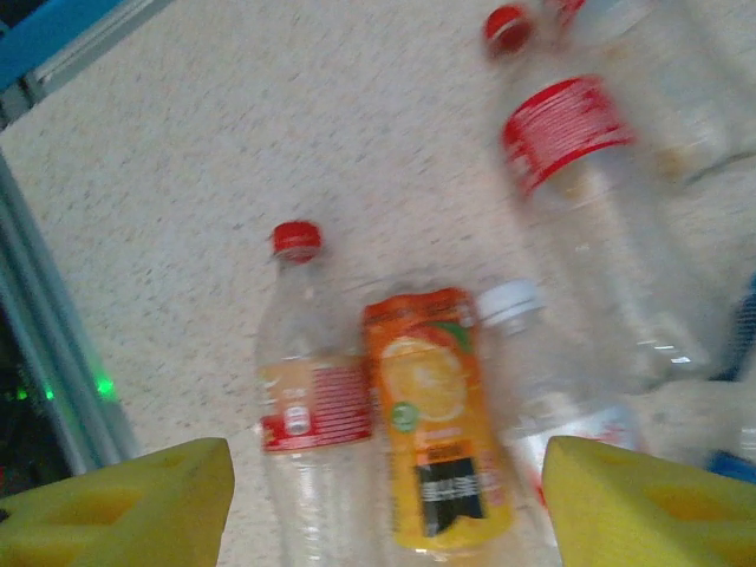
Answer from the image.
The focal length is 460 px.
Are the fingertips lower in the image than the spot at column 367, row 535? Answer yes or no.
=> no
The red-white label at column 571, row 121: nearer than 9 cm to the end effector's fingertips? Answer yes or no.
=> no
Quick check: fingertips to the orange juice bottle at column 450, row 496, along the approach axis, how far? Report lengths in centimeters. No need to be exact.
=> 8 cm
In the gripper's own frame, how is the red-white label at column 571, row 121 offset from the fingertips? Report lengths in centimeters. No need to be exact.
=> right by 10 cm; up by 4 cm; forward by 18 cm
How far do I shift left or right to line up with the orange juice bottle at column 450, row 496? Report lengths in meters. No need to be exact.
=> right by 0.03 m
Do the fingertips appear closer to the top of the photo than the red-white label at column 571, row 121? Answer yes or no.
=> no
